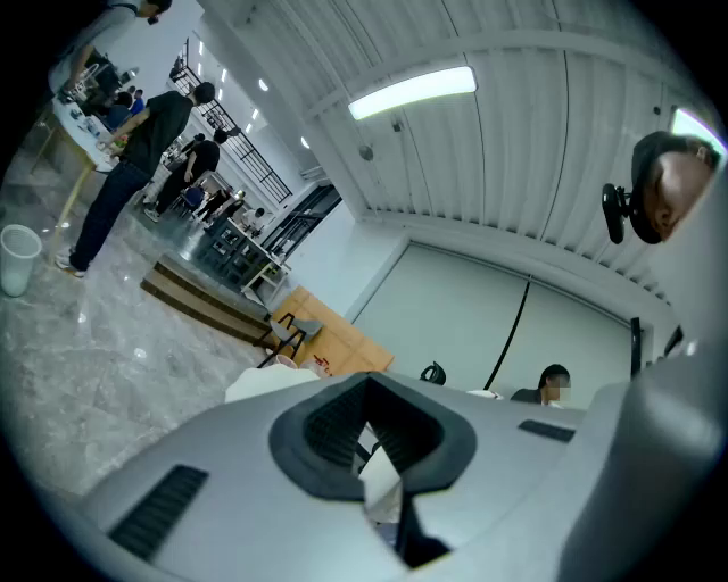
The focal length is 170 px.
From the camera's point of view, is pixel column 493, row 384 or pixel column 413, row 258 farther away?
pixel column 413, row 258
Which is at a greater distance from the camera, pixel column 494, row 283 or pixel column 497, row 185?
pixel column 494, row 283
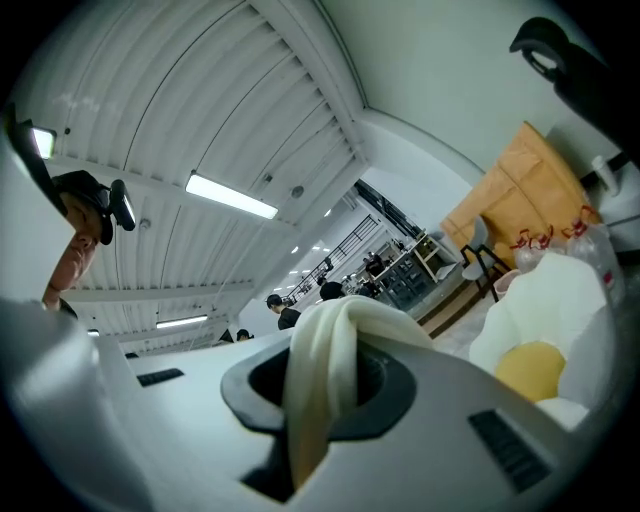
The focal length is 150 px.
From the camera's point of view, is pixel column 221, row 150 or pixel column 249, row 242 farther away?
pixel column 249, row 242
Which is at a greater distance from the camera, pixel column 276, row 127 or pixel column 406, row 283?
pixel column 406, row 283
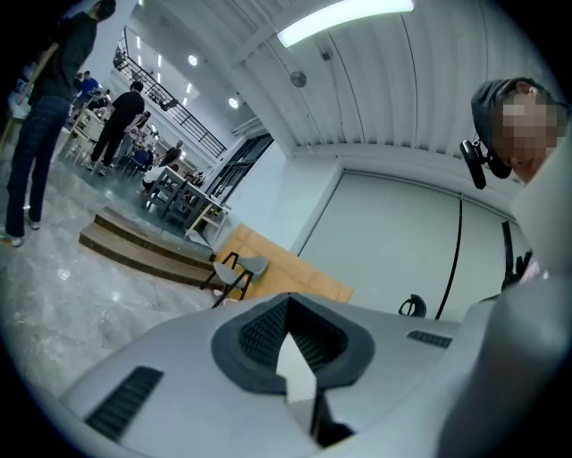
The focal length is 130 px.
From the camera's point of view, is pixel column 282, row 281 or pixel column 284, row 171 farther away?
pixel column 284, row 171
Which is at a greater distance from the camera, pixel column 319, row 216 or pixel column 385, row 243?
pixel column 319, row 216
